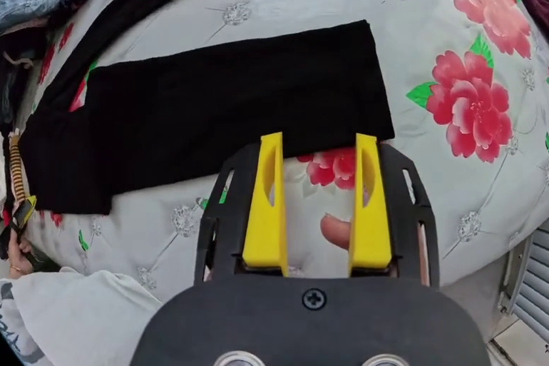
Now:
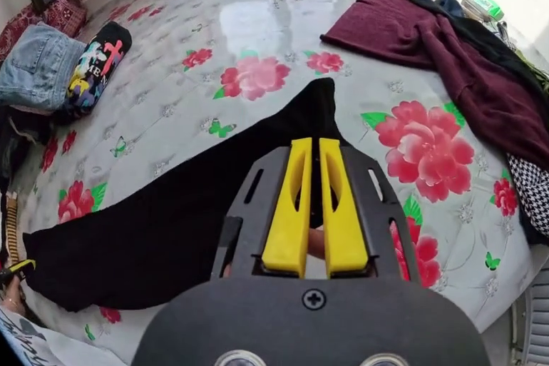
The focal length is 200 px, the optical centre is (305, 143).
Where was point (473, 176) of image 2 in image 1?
[531, 48]
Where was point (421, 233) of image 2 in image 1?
[493, 79]
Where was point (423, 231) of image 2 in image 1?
[495, 78]
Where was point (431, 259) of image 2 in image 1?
[504, 113]
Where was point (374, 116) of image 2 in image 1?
out of view
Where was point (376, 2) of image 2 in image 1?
out of view
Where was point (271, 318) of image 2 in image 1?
on the gripper
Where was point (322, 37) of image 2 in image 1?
out of view
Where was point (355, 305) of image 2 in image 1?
on the gripper
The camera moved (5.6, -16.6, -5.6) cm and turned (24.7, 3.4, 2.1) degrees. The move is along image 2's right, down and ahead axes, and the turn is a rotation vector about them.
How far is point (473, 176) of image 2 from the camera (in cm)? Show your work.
Match in image 1: (531, 48)
Lens distortion: too large to triangulate
Estimated depth ≈ 34.9 cm
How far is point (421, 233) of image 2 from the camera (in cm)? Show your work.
Match in image 1: (493, 79)
Lens distortion: too large to triangulate
Estimated depth ≈ 30.4 cm
